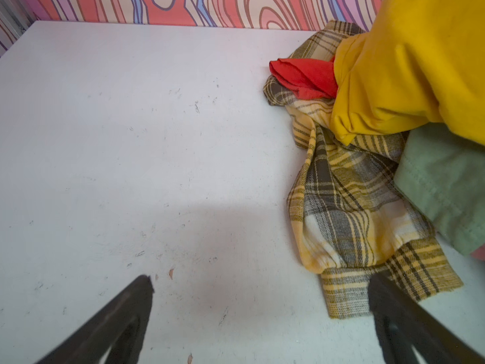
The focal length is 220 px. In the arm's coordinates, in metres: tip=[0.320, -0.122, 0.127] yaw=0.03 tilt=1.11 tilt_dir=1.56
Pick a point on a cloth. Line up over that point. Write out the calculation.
Cloth: at (345, 199)
Where the gripper would land: (243, 315)
Error right in the image ≈ 0.103 m
Error up in the image ≈ 0.094 m
Image right, in the arm's axes = (cos(yaw), sin(yaw)) = (cos(0.03), sin(0.03)) = (1.000, 0.030)
Image up, in the arm's axes = (-sin(yaw), cos(yaw)) = (-0.030, 1.000)
Move = error right * image right + error up * image up = 0.103 * (1.000, 0.030) + 0.094 * (-0.030, 1.000) = (0.100, 0.097) m
New position = tip + move = (0.320, -0.122) + (0.100, 0.097) = (0.420, -0.025) m
Length of the move = sqrt(0.100^2 + 0.097^2) = 0.139 m
Lined up to begin with (within 0.02 m)? 0.139 >= 0.02, so no
